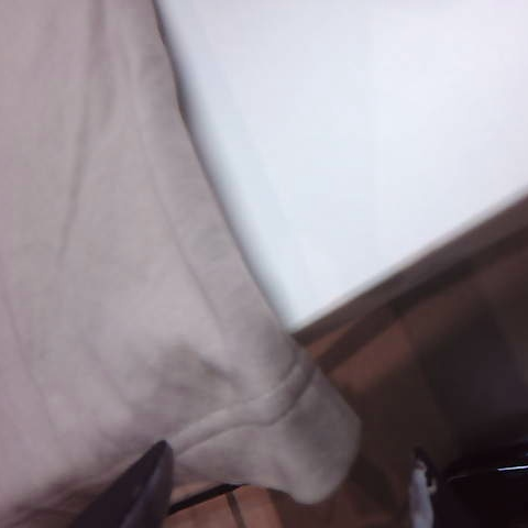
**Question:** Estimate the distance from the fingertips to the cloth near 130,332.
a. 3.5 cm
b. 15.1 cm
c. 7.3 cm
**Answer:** c. 7.3 cm

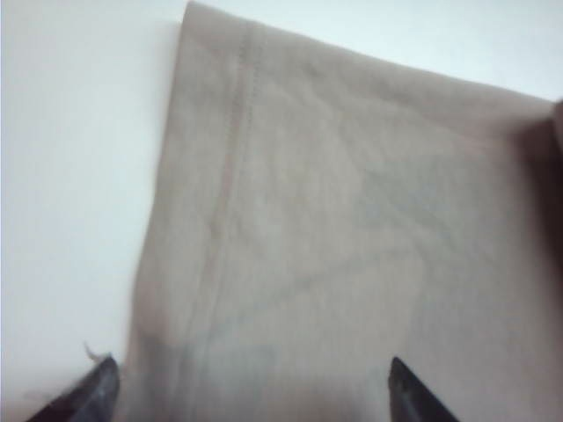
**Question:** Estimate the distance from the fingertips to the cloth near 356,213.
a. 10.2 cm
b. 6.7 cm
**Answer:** b. 6.7 cm

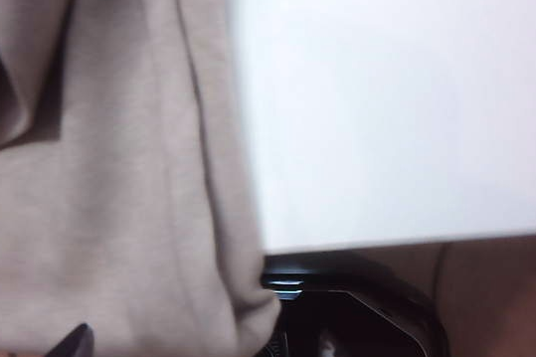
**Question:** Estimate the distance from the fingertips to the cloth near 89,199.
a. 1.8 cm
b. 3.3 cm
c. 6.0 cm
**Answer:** c. 6.0 cm

